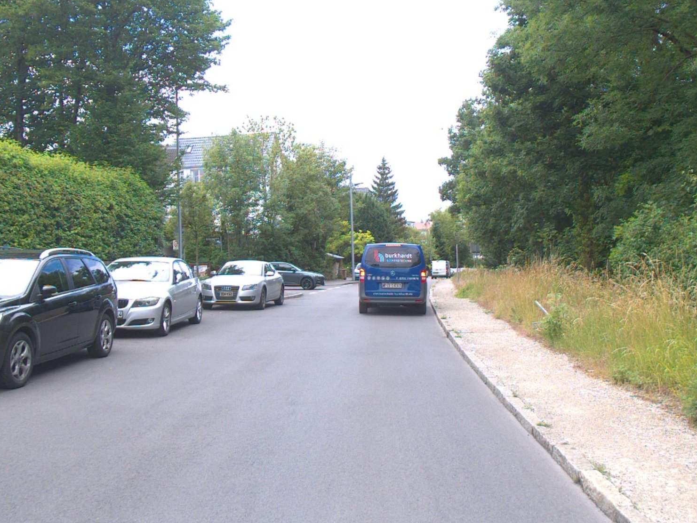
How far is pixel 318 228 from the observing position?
177 ft

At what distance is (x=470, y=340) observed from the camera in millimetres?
13459

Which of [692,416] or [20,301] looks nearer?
[692,416]

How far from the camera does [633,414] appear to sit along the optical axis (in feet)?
23.4

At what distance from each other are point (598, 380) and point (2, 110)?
89.1ft

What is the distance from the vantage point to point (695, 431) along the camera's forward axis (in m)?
6.36

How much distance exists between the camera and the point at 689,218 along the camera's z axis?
1082 centimetres

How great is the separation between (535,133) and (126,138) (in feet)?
46.8

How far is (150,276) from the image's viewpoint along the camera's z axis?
17030mm

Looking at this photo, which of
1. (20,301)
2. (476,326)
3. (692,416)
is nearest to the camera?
(692,416)

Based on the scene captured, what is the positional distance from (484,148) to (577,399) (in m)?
28.7

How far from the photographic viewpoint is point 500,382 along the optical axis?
357 inches

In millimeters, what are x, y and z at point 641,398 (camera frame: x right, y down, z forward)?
(3033, 1353, 7821)

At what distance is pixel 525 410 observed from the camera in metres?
7.40

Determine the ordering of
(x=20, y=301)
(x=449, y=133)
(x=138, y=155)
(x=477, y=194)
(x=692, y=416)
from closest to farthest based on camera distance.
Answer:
(x=692, y=416)
(x=20, y=301)
(x=138, y=155)
(x=477, y=194)
(x=449, y=133)

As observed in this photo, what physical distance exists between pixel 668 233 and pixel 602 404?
662 cm

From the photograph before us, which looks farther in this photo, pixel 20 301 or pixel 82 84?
pixel 82 84

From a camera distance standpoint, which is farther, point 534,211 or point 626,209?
point 534,211

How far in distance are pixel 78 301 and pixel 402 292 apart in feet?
36.2

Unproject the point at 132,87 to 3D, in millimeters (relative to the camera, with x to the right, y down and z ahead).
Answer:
(-6961, -5355, 24573)

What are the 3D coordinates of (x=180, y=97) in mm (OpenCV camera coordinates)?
(-6294, -5829, 28454)

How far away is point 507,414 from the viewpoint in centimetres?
757

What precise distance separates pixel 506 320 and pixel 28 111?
723 inches
